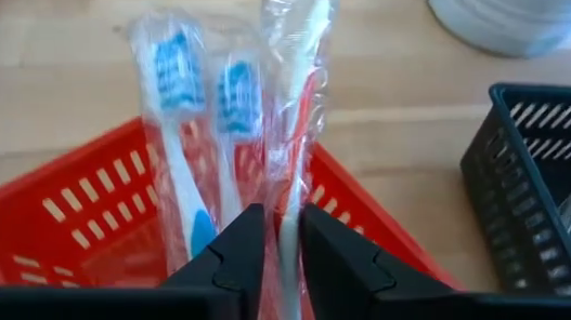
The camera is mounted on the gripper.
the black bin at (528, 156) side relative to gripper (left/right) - Right
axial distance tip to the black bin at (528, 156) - 4.0 centimeters
